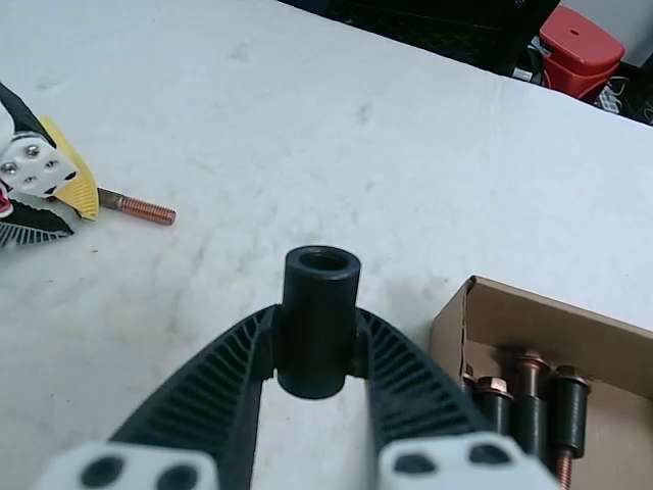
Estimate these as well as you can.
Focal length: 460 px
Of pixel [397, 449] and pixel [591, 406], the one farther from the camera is pixel [591, 406].
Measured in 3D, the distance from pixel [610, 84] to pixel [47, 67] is 2.256 m.
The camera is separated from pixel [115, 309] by 0.230 m.
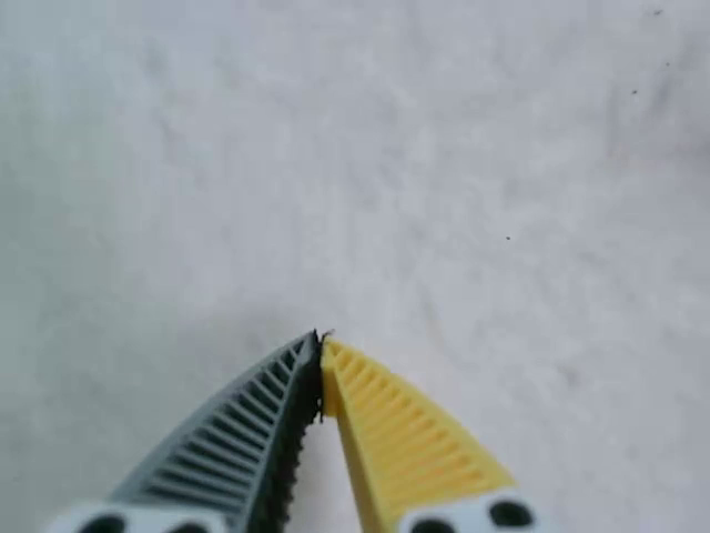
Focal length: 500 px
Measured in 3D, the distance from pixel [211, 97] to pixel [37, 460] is 0.122 m.
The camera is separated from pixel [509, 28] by 0.164 m.
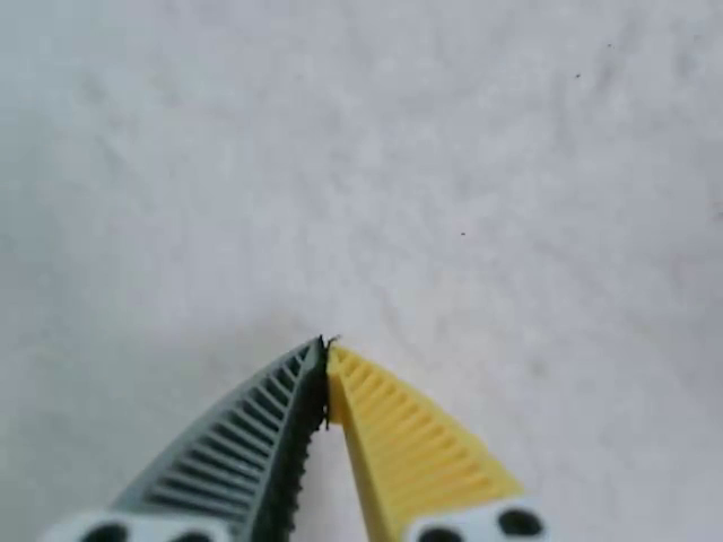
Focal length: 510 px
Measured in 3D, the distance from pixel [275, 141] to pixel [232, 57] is 0.034 m.
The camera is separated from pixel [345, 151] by 0.159 m.
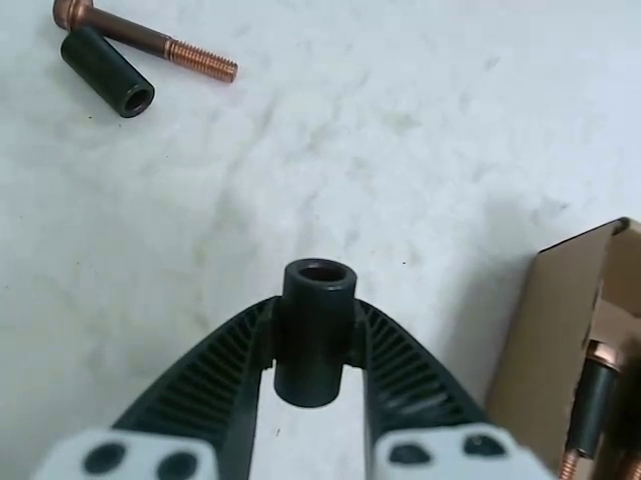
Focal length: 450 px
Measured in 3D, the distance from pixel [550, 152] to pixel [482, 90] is 0.047 m.
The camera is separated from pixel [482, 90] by 0.232 m.
